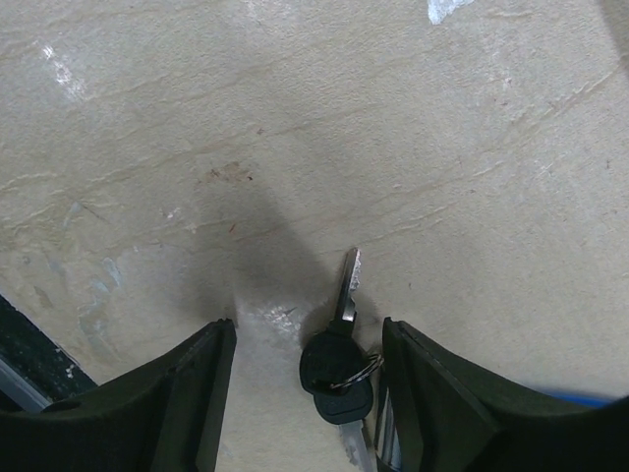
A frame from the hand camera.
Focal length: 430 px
Question: Is a key in the frame? (yes/no)
Answer: Yes.

Question: What distance separates the surface at (499, 97) from the surface at (345, 335) in cm? Digits only.
Answer: 9.5

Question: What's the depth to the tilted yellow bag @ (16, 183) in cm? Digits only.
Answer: Can't see any tilted yellow bag.

